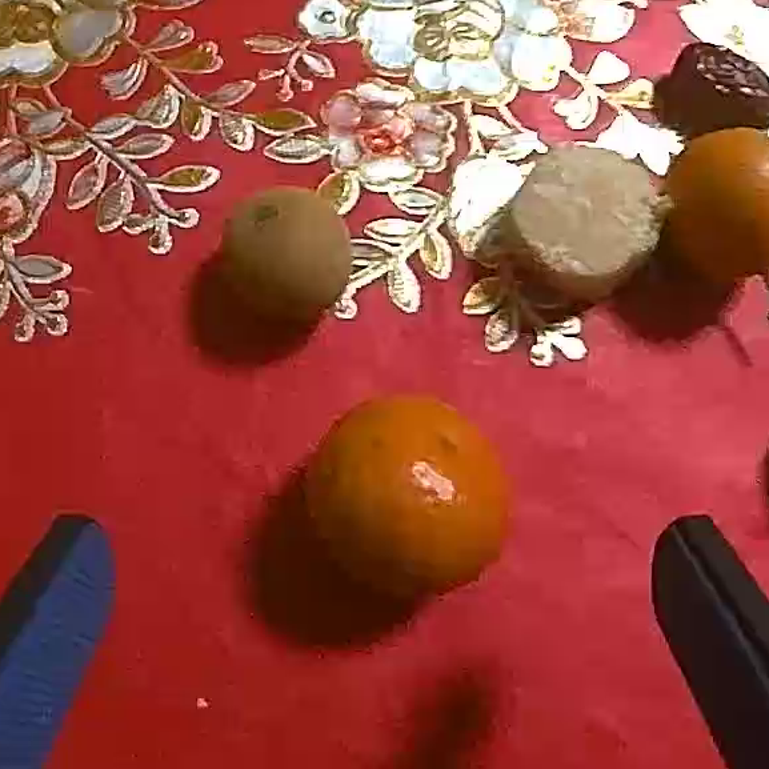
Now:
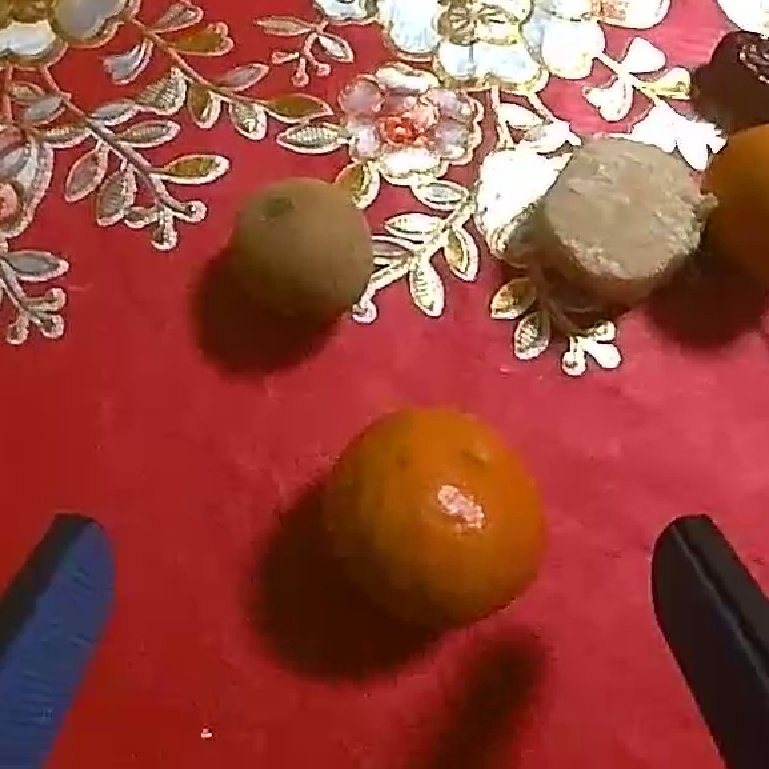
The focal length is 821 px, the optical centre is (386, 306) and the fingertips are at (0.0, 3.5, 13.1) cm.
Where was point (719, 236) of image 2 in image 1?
[676, 237]
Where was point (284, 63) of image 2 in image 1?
[270, 79]
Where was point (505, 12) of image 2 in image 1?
[477, 29]
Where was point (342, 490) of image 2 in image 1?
[323, 477]
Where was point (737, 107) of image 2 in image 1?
[697, 114]
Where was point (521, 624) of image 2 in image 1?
[497, 604]
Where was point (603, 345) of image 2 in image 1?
[568, 338]
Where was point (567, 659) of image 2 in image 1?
[542, 642]
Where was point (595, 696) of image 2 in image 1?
[571, 677]
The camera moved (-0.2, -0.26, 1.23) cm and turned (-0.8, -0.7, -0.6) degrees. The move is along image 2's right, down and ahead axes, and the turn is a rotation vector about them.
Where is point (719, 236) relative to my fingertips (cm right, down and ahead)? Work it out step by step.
Match in image 1: (676, 237)
Lens distortion: too large to triangulate
Depth ~ 15.0 cm
Right of the camera ~ 6.5 cm
Down from the camera ~ -1.4 cm
Offset = (right, down, depth) - fingertips = (6.5, -1.4, 15.0) - (0.0, 3.5, 13.1) = (6.5, -4.9, 1.9) cm
If I closed now, would that point be between the fingertips? no
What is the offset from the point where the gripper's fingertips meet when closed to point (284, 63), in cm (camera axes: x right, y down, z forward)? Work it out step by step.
Match in image 1: (270, 79)
Lens distortion: small
With the camera's turn undone = (270, 79) rotated by (0.8, 0.7, 0.6) degrees = (282, 66)
Shift in y = 66 - 63 = 3 px, too small to triangulate
Depth ~ 17.0 cm
Right of the camera ~ -2.2 cm
Down from the camera ~ -5.2 cm
Offset = (right, down, depth) - fingertips = (-2.2, -5.2, 17.0) - (0.0, 3.5, 13.1) = (-2.2, -8.7, 3.9) cm
If I closed now, would that point be between the fingertips? no
